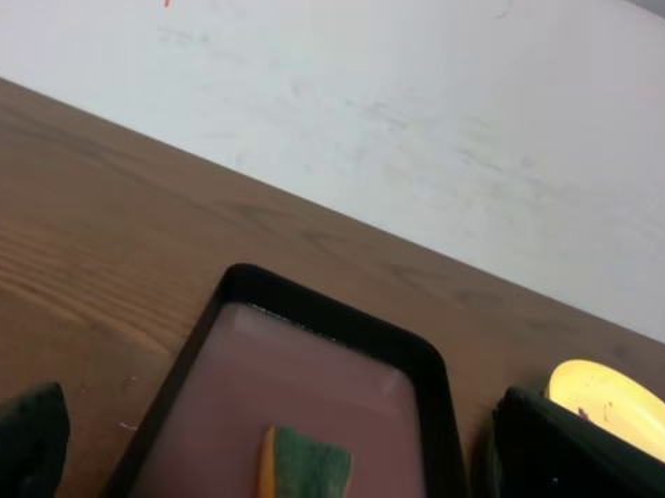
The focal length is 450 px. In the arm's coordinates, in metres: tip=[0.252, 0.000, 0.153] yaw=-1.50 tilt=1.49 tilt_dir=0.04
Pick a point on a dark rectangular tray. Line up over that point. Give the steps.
Dark rectangular tray: at (433, 380)
Going straight down, the gripper lands: below the picture
Offset right in the picture ≈ 0.181 m
Offset up in the picture ≈ 0.187 m
Picture right, in the arm's axes = (cos(yaw), sin(yaw)) = (cos(-1.50), sin(-1.50)) = (0.071, -0.997)
Picture up, in the arm's axes = (-sin(yaw), cos(yaw)) = (0.997, 0.071)
Move = offset right × picture right + offset up × picture up = 0.181 × (0.071, -0.997) + 0.187 × (0.997, 0.071) = (0.199, -0.167) m
New position = tip + move = (0.252, 0.000) + (0.199, -0.167) = (0.451, -0.167) m
Distance to move = √(0.199² + (-0.167)²) = 0.260 m
Lined up to begin with (within 0.02 m)? 0.260 ≥ 0.02, so no
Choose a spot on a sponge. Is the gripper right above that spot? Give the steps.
Sponge: at (306, 463)
Going straight down, the gripper lands: below the picture
Offset right in the picture ≈ 0.067 m
Offset up in the picture ≈ 0.087 m
Picture right, in the arm's axes = (cos(yaw), sin(yaw)) = (cos(-1.50), sin(-1.50)) = (0.071, -0.997)
Picture up, in the arm's axes = (-sin(yaw), cos(yaw)) = (0.997, 0.071)
Move = offset right × picture right + offset up × picture up = 0.067 × (0.071, -0.997) + 0.087 × (0.997, 0.071) = (0.091, -0.061) m
New position = tip + move = (0.252, 0.000) + (0.091, -0.061) = (0.343, -0.061) m
Distance to move = √(0.091² + (-0.061)²) = 0.110 m
Lined up (within 0.02 m)? 0.110 ≥ 0.02, so no
